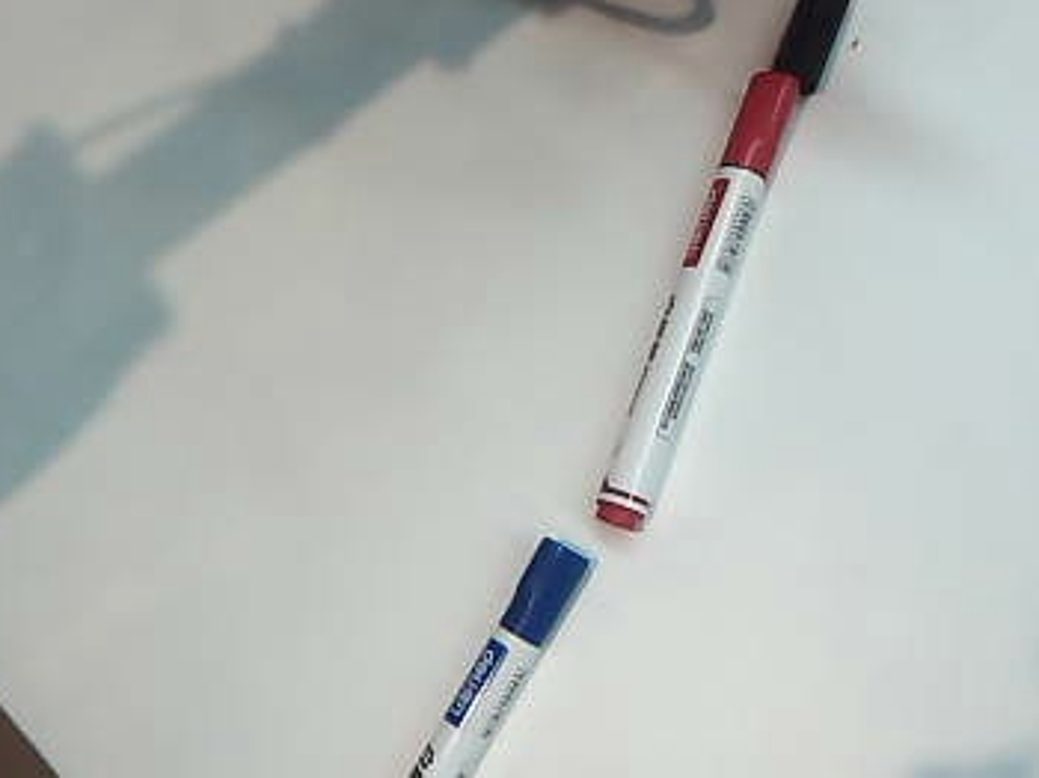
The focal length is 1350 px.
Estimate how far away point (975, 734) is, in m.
0.37
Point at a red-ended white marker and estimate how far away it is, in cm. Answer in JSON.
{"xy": [672, 375], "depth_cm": 40.4}
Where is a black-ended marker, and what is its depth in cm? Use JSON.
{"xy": [823, 4], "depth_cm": 40.8}
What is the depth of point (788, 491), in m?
0.40
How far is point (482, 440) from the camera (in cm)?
43.5
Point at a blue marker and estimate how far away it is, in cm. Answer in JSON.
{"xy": [553, 577], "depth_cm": 40.5}
